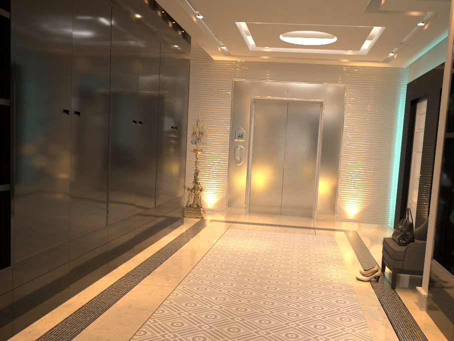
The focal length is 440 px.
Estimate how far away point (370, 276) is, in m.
4.206
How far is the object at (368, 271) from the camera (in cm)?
443.2
